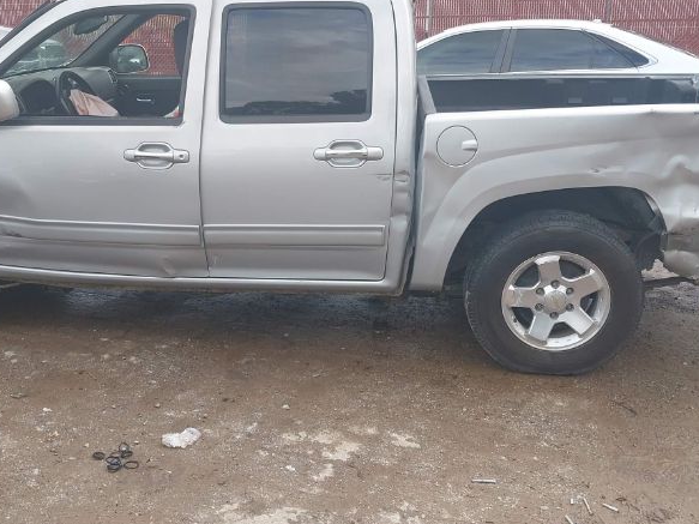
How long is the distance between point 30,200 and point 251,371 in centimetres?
136

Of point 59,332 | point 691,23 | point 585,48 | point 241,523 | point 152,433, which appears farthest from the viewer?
point 691,23

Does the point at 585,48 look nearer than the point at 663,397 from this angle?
No

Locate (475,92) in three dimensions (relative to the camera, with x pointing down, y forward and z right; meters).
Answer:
(-1.03, 4.83, 0.76)

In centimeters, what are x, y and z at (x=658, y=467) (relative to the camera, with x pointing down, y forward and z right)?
(80, 321, 121)

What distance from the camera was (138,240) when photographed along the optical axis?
3779 mm

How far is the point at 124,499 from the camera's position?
287cm

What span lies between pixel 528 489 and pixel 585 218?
52.0 inches

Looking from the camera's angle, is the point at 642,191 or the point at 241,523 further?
the point at 642,191

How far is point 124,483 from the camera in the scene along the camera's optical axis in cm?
297

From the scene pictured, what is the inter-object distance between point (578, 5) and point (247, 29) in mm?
12315

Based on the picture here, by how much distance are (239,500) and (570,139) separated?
2.05 metres

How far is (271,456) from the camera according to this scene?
125 inches

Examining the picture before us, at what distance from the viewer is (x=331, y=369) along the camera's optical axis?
3.95 m

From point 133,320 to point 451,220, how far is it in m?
1.98

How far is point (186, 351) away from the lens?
4.10 m

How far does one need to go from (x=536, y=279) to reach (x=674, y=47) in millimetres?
4877

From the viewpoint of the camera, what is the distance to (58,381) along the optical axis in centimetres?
374

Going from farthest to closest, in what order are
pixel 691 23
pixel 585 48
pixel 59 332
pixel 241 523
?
pixel 691 23 → pixel 585 48 → pixel 59 332 → pixel 241 523

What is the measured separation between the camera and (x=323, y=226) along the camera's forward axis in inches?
145

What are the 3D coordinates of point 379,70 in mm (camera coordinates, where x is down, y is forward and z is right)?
(-876, 3606, 136)

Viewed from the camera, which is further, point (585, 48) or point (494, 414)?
point (585, 48)

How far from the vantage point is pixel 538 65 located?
24.5ft
